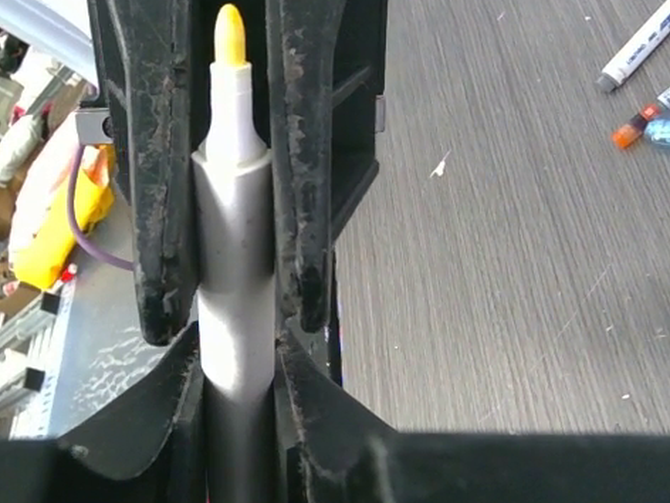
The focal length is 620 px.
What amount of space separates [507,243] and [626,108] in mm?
97

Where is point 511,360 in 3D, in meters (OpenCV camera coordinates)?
(0.095, 0.060, 0.351)

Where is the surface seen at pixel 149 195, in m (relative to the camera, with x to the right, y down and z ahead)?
(-0.025, -0.008, 0.082)

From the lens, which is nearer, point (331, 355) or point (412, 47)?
point (331, 355)

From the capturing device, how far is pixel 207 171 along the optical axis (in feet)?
0.281

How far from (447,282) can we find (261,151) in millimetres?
326

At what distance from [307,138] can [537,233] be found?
312 millimetres

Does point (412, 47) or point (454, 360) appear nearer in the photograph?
point (454, 360)

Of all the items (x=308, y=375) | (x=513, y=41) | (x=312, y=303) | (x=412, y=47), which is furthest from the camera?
(x=412, y=47)

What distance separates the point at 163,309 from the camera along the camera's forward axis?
0.078m

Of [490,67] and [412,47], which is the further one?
[412,47]

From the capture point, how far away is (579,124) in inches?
15.06

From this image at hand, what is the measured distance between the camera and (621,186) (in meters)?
0.350

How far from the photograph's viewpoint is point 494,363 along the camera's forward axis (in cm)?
35.8

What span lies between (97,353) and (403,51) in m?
0.478

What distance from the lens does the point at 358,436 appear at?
0.260ft

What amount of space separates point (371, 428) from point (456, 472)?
0.051m

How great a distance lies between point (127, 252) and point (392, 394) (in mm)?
464

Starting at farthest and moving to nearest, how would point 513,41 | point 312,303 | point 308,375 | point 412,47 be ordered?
point 412,47, point 513,41, point 308,375, point 312,303

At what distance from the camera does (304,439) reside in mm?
76

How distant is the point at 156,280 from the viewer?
0.078m

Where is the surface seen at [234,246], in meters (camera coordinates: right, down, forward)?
(-0.015, -0.001, 0.089)

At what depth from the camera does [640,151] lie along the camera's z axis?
350mm
